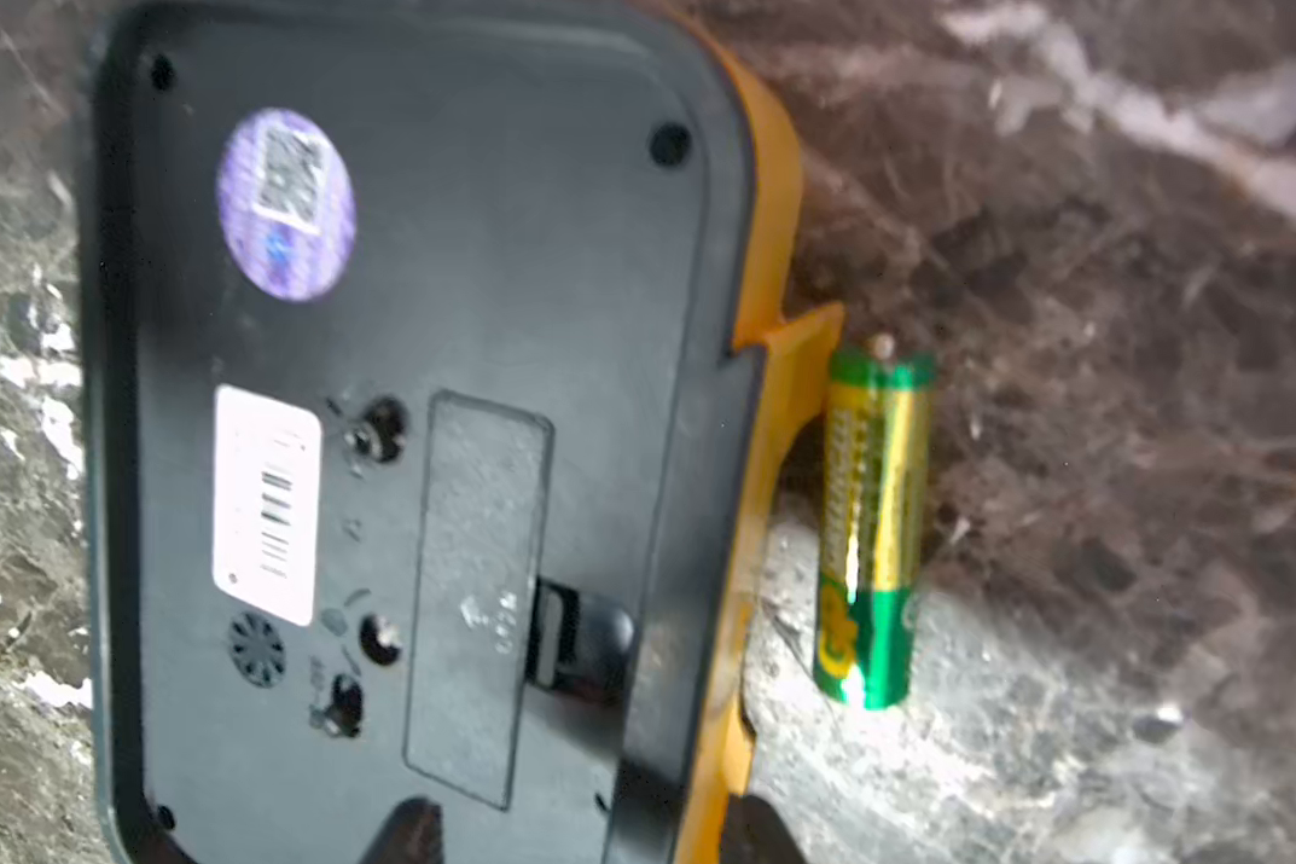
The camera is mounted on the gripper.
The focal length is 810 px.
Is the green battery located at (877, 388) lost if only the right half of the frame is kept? no
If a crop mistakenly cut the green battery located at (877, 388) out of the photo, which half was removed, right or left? right
